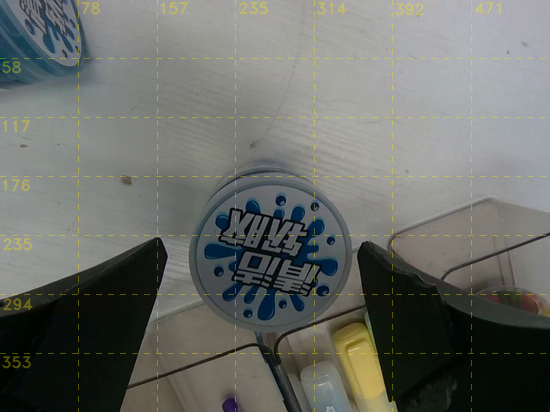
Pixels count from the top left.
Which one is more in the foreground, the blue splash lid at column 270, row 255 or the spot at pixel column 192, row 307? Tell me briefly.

Closer: the blue splash lid at column 270, row 255

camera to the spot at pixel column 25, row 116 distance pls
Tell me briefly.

Close to 0.175m.

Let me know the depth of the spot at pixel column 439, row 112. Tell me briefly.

Maybe 0.193m.

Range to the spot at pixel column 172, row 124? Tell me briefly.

About 0.182m.

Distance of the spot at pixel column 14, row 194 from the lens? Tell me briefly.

Looks like 0.184m.

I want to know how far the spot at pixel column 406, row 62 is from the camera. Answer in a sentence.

Its depth is about 0.185m.

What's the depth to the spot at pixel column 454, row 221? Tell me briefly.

0.208m.

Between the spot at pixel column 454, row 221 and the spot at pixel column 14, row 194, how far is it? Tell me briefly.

About 0.257m, straight-line.

